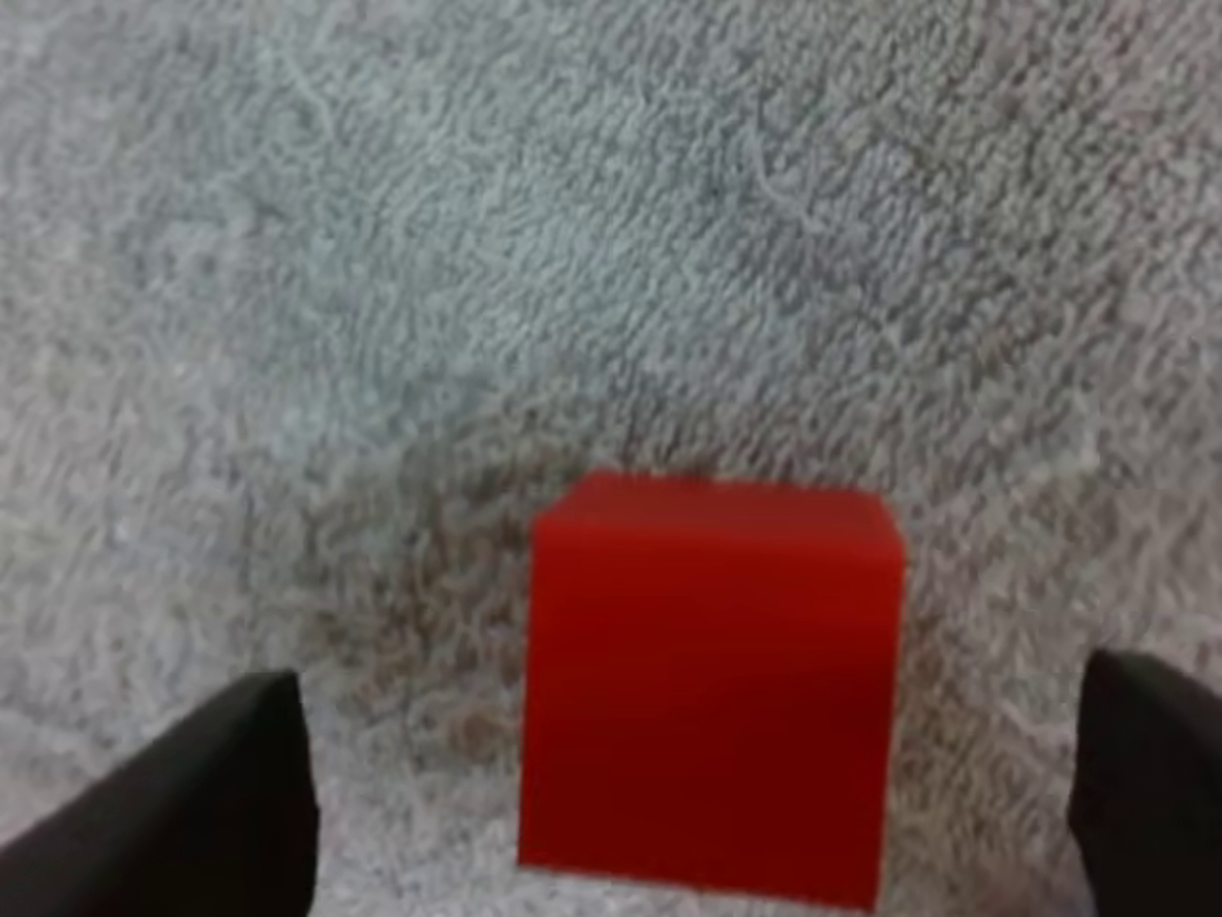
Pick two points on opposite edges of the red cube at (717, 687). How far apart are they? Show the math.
Physical size ≈ 3.8 cm
Opposite edges: (525, 671), (892, 703)
Apparent size = √((892 − 525)² + (703 − 671)²) = 368 px
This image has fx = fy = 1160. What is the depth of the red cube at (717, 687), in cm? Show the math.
Distance = focal length × physical size / apparent size = 1160 × 3.8 / 368 = 12.0 cm
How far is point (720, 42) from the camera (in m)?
0.143
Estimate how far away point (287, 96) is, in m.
0.147
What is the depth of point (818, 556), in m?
0.119
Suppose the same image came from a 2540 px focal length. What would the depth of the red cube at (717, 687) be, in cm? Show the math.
Distance = focal length × physical size / apparent size = 2540 × 3.8 / 368 = 26.2 cm
